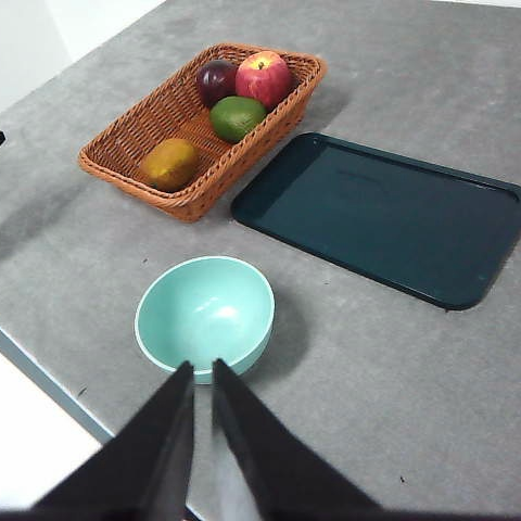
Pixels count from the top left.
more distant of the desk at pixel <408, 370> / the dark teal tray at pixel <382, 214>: dark teal tray
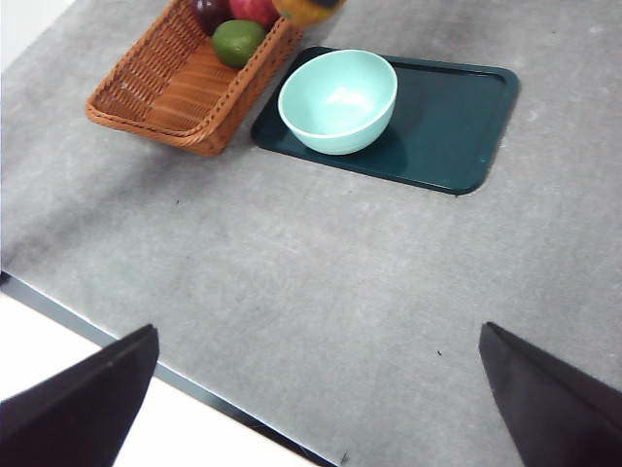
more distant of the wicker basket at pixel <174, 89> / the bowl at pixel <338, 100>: wicker basket
